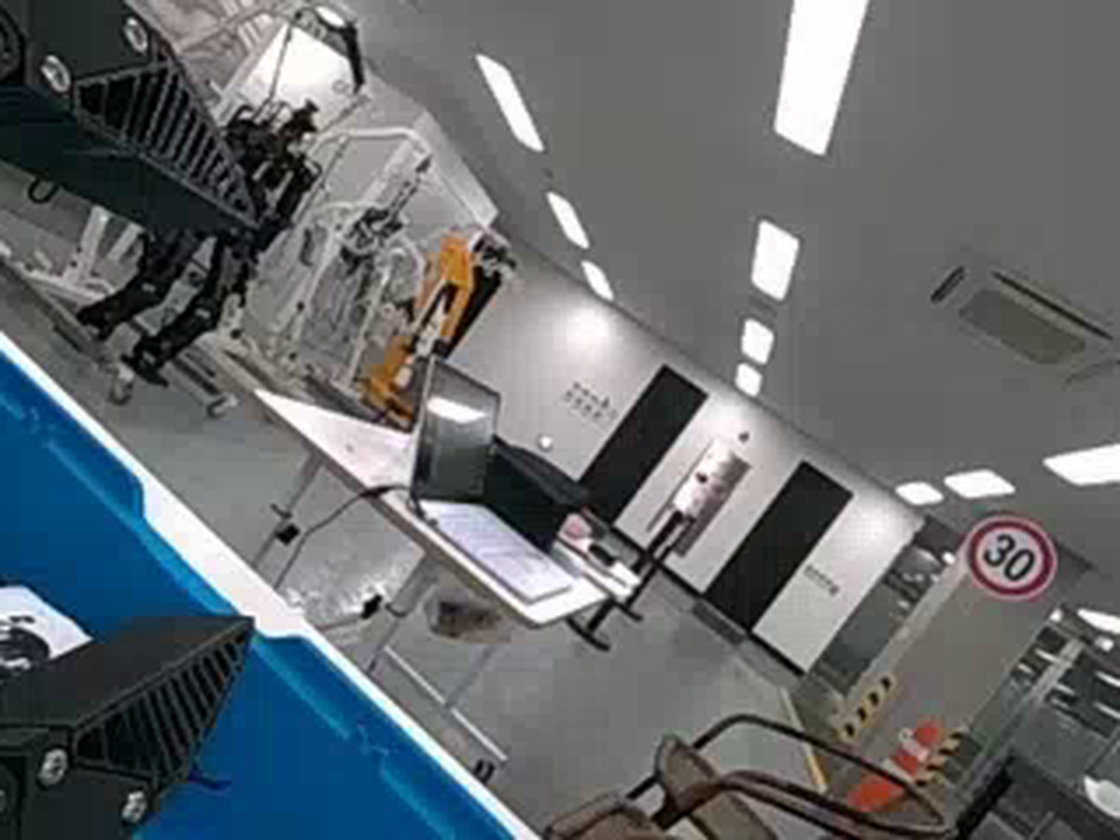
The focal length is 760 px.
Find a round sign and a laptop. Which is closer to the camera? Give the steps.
Round sign: at (1013, 561), depth: about 419.5 cm
Laptop: at (491, 547), depth: about 123.7 cm
Comparison: 123.7 < 419.5
Answer: laptop
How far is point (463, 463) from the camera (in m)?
1.377
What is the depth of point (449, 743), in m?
2.114
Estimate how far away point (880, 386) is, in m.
6.002
